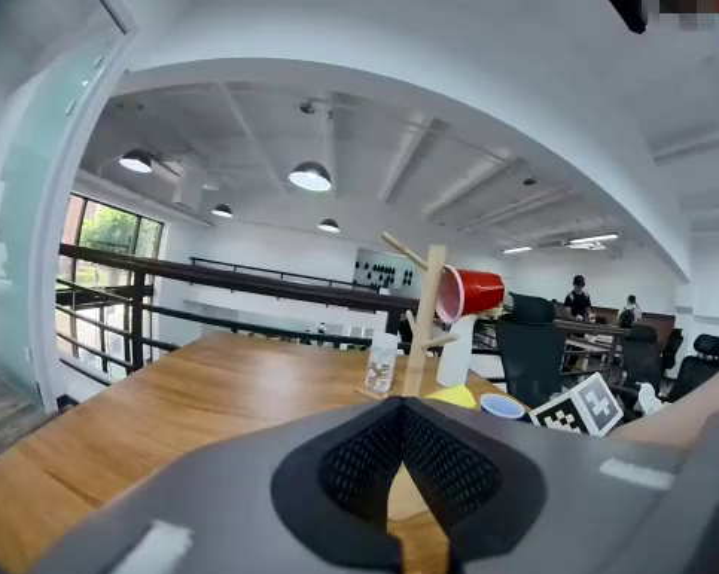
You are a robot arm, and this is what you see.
Find which of the surface at (542, 235) and the surface at (268, 268) lies farther from the camera.
a) the surface at (542, 235)
b) the surface at (268, 268)
b)
Find which of the surface at (329, 170) and the surface at (474, 262) lies farther from the camera.
a) the surface at (474, 262)
b) the surface at (329, 170)
a)
Find which of the surface at (227, 155) and the surface at (405, 128) lies farther from the camera.
a) the surface at (227, 155)
b) the surface at (405, 128)
a)
Is the surface at (240, 235) less than 10 meters from the camera?
a) No
b) Yes
b)
Measure the straight-line distance from the surface at (329, 170) to the surface at (240, 235).
a) 3.59 meters
b) 6.16 meters
c) 2.09 meters
a)
